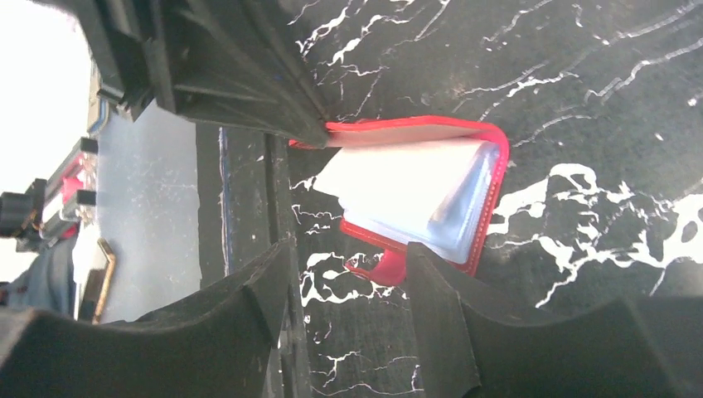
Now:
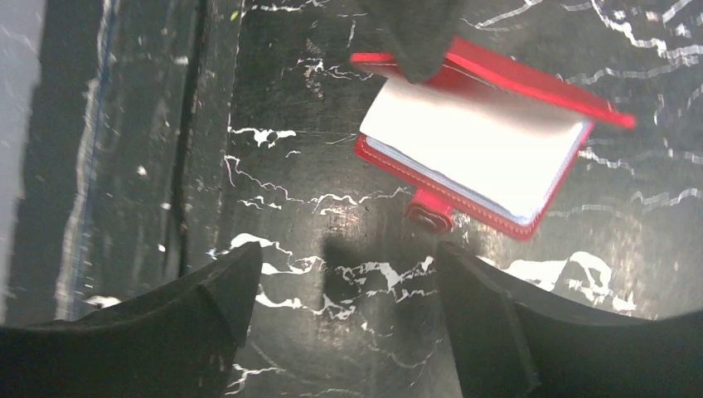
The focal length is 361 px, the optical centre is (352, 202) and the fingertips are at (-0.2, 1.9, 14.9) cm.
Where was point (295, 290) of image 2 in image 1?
[352, 284]
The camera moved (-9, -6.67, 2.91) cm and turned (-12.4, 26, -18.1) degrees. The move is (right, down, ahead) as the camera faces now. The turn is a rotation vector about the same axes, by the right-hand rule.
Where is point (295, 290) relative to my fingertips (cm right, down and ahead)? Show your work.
Same point in image 1: (352, 284)
Lens distortion: small
Corrected for the turn = (352, 284) rotated by (12.4, -26, 18.1) degrees = (164, 177)
Parallax in x = 164 - 295 = -131 px
Pixels from centre = 164 - 352 = -188 px
Depth = (focal length · move right - pixels from centre · move ahead) / parallax = (361 · (-9) - (-188) · 2.91) / (-131) = (-3249 - (-547.08)) / (-131) = -2701.92 / (-131) = 20.6 cm
Right of the camera = (x - centre x) · depth / focal length = (295 - 352) · 20.6 / 361 = -3.3 cm
Down from the camera = (y - centre y) · depth / focal length = (290 - 202) · 20.6 / 361 = 5.0 cm
From the fingertips = (right, down, depth) - fingertips = (-3.3, 5.0, 20.6) - (-0.2, 1.9, 14.9) = (-3.1, 3.1, 5.7) cm
Is that point where the fingertips would close? no
